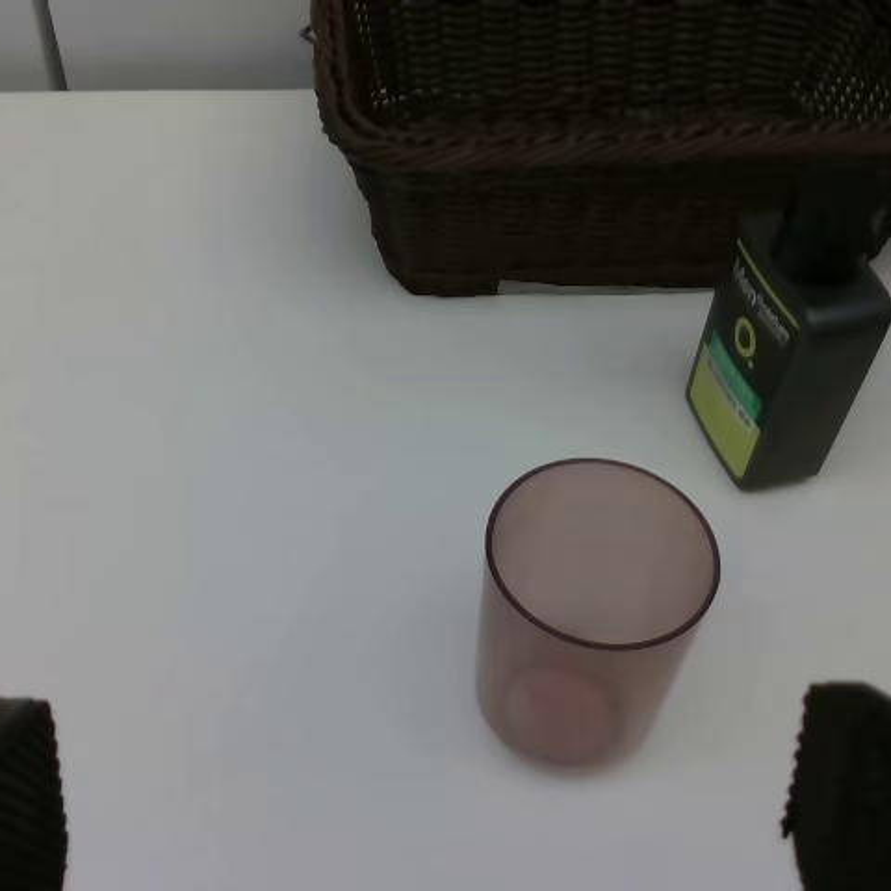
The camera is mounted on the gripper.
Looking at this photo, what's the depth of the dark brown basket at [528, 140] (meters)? about 0.451 metres
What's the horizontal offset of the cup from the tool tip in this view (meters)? 0.067 metres right
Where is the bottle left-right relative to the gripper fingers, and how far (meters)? 0.138 metres right
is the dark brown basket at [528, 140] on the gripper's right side yes
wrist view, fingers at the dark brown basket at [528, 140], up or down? up
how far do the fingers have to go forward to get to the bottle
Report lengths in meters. about 0.275 metres
